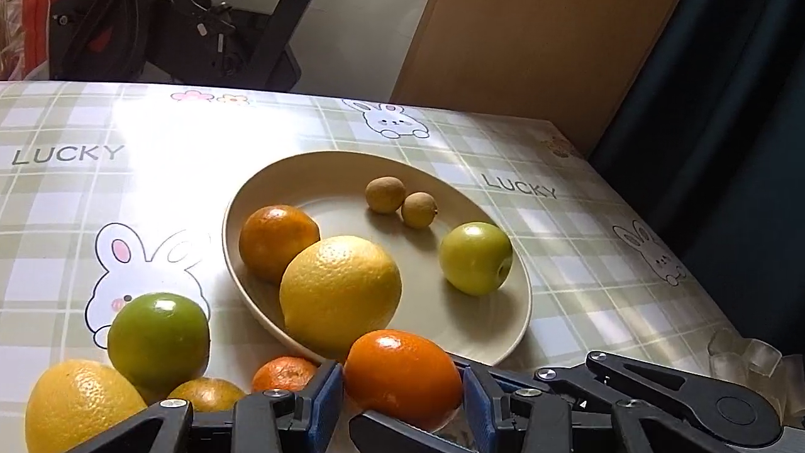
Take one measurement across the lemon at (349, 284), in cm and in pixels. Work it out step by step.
Real size ≈ 6.1 cm
Edge pixels: (287, 329), (389, 256)
Size in the image = √((389 − 287)² + (329 − 256)²) = 125 px
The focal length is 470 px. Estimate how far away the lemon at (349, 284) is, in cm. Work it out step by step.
Depth = focal length × real size / size in the image = 470 × 6.1 / 125 = 22.9 cm
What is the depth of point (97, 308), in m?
0.210
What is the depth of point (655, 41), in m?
0.540
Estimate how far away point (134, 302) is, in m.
0.179
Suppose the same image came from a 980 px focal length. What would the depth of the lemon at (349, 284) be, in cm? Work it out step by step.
Depth = focal length × real size / size in the image = 980 × 6.1 / 125 = 47.8 cm
